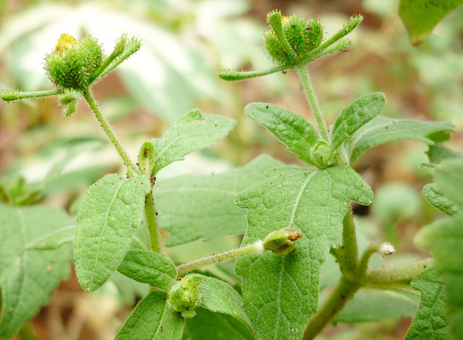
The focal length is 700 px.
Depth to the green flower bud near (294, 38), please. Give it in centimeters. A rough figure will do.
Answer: The distance from the camera to the green flower bud near (294, 38) is 12 centimeters.
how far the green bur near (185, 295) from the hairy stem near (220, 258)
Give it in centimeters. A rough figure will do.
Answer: The Euclidean distance from the green bur near (185, 295) to the hairy stem near (220, 258) measures 1 centimeter.
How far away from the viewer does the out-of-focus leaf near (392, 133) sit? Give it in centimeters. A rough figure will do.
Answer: The camera sees the out-of-focus leaf near (392, 133) at a depth of 12 centimeters.
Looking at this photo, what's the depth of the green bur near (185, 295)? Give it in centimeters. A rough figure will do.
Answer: Judging by eye, the green bur near (185, 295) is 11 centimeters from the camera.
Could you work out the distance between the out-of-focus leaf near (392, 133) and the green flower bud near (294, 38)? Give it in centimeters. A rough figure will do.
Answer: The segment joining the out-of-focus leaf near (392, 133) and the green flower bud near (294, 38) has a length of 2 centimeters.
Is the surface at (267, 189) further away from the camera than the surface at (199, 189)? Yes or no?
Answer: no
